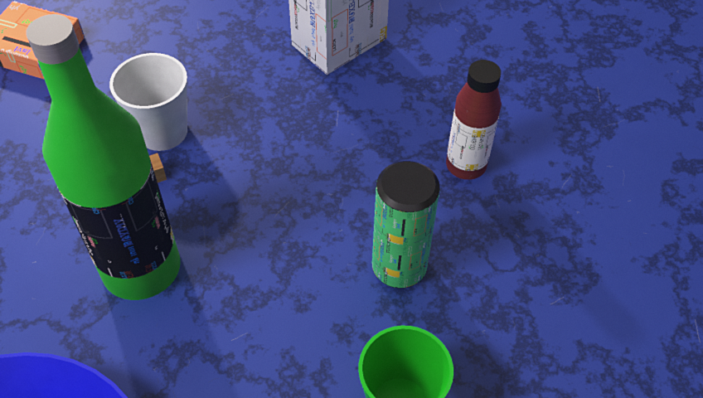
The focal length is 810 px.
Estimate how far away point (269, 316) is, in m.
0.752
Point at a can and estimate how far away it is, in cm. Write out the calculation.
Pixel: (404, 222)
Edges: (375, 219), (433, 229)
Apparent size = sqrt((433 - 375)^2 + (229 - 219)^2) = 59 px
Physical size: about 5.1 cm
Depth = focal length * physical size / apparent size = 810 * 5.1 / 59 = 70.0 cm
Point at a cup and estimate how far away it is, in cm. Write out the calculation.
Pixel: (152, 89)
Edges: (132, 57), (184, 137)
Apparent size = sqrt((184 - 132)^2 + (137 - 57)^2) = 95 px
Physical size: about 9.7 cm
Depth = focal length * physical size / apparent size = 810 * 9.7 / 95 = 82.7 cm
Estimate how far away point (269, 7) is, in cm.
100.0
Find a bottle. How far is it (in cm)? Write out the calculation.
Pixel: (103, 170)
Edges: (53, 176), (142, 135)
Apparent size = sqrt((142 - 53)^2 + (176 - 135)^2) = 98 px
Physical size: about 7.3 cm
Depth = focal length * physical size / apparent size = 810 * 7.3 / 98 = 60.3 cm
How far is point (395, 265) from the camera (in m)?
0.734
